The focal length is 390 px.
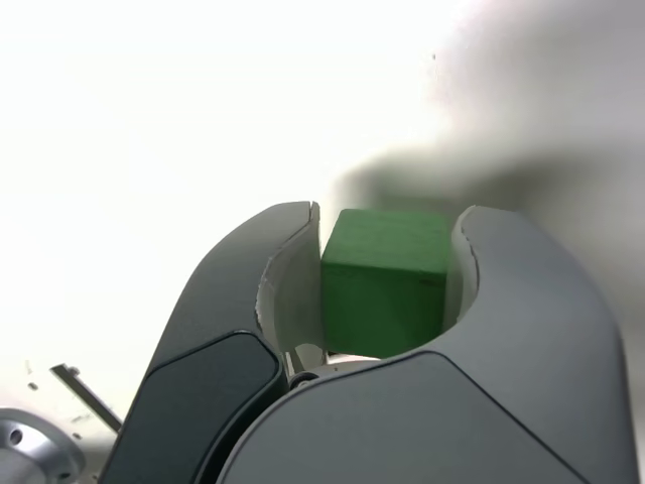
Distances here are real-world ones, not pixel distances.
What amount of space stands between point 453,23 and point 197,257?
0.569 feet

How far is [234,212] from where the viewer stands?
20.9 centimetres

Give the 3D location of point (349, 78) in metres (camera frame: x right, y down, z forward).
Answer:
(0.012, -0.069, 0.164)

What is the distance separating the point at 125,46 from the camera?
0.179 meters

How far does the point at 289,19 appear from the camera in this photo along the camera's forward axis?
0.158 metres

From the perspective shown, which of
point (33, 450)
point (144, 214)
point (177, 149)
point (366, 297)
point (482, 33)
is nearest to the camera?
point (366, 297)

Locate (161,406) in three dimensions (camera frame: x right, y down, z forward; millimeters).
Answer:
(-26, 27, 64)

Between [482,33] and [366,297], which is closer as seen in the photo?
[366,297]

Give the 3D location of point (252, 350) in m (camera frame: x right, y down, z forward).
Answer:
(-0.012, 0.020, 0.072)

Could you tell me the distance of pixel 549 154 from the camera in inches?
6.32

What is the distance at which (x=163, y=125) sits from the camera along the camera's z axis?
0.194m

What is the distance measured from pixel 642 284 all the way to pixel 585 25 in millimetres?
117

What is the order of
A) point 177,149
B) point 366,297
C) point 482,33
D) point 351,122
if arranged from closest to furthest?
point 366,297 → point 482,33 → point 351,122 → point 177,149

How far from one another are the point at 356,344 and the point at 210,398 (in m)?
0.069

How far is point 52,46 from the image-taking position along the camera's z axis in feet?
0.613

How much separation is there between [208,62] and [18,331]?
0.277 metres

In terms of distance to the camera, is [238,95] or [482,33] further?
[238,95]

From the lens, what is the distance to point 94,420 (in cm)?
35.0

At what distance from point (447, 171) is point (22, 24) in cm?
21.0

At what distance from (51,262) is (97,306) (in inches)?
1.61

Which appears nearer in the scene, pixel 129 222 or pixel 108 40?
pixel 108 40

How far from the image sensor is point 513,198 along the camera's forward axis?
0.172 metres

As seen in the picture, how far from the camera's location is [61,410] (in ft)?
1.162
